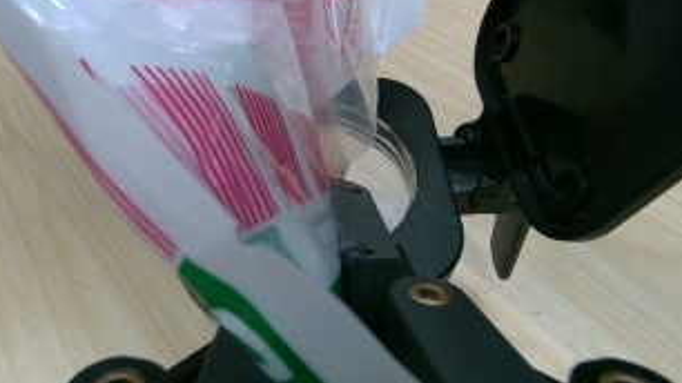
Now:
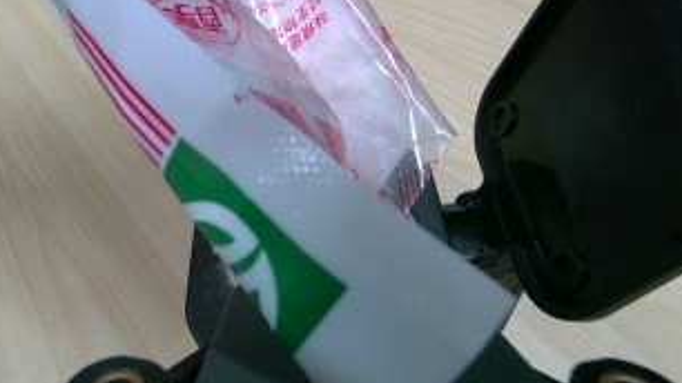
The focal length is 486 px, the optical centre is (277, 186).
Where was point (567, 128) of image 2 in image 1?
[570, 38]
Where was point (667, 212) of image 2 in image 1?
[677, 106]
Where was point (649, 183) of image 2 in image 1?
[658, 78]
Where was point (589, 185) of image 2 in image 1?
[593, 95]
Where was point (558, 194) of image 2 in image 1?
[561, 111]
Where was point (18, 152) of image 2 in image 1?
[18, 117]
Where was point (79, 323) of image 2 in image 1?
[77, 281]
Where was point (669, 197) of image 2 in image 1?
[680, 88]
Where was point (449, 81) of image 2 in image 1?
[456, 35]
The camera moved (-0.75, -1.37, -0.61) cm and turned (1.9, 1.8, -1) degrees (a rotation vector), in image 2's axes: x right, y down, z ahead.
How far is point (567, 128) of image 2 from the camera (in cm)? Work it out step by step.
Match in image 1: (570, 38)
Lens distortion: small
With the camera's turn undone = (570, 38) rotated by (-1.9, -1.8, 1) degrees = (549, 63)
Parallax in y = 63 − 128 = -65 px
Pixels from centre = 63 − 186 = -123 px
Depth = (focal length × move down − pixels from centre × move ahead) ÷ parallax = (486 × (-1.37) − (-123) × (-0.61)) ÷ (-65) = (-665.82 − 75.03) ÷ (-65) = -740.85 ÷ (-65) = 11.4 cm
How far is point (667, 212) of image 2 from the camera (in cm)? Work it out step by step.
Match in image 1: (677, 106)
Lens distortion: small
With the camera's turn undone = (677, 106) rotated by (-1.9, -1.8, 1) degrees = (651, 131)
Parallax in y = 131 − 212 = -81 px
Pixels from centre = 131 − 186 = -55 px
Depth = (focal length × move down − pixels from centre × move ahead) ÷ parallax = (486 × (-1.37) − (-55) × (-0.61)) ÷ (-81) = (-665.82 − 33.55) ÷ (-81) = -699.37 ÷ (-81) = 8.6 cm
